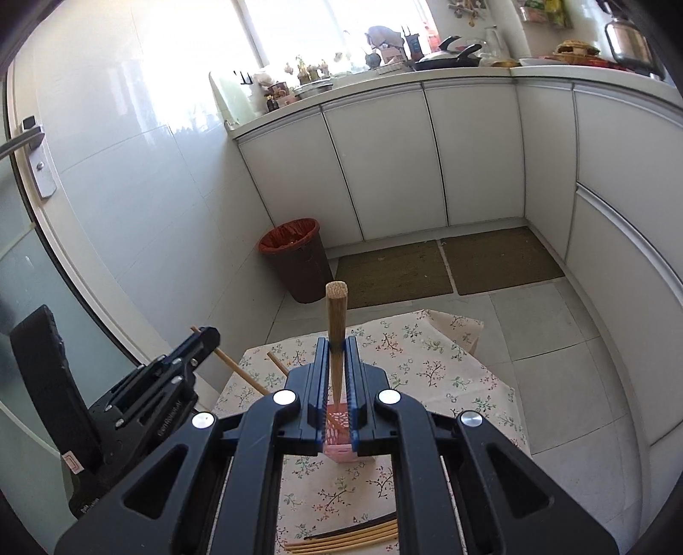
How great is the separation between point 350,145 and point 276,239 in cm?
50.9

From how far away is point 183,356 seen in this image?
165mm

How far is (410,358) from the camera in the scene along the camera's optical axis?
18.98 inches

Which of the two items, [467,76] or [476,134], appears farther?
[476,134]

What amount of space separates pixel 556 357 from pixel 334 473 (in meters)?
0.71

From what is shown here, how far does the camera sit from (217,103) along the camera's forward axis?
32.94 inches

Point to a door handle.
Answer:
[21, 143]

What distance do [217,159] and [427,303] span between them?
961mm

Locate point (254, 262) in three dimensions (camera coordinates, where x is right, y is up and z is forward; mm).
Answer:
(-339, 81, 1041)

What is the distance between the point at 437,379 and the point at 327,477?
260 mm

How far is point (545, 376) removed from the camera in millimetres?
543

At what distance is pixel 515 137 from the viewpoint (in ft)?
2.53

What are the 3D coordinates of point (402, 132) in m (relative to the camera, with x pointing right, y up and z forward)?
(0.253, 0.575, 0.874)

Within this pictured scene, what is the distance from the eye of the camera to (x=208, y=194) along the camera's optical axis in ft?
2.63

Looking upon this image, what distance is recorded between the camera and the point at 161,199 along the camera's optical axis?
60.6 cm

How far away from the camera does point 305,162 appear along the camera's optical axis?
1.00 m

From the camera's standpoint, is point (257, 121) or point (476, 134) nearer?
point (476, 134)

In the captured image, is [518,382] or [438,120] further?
[438,120]
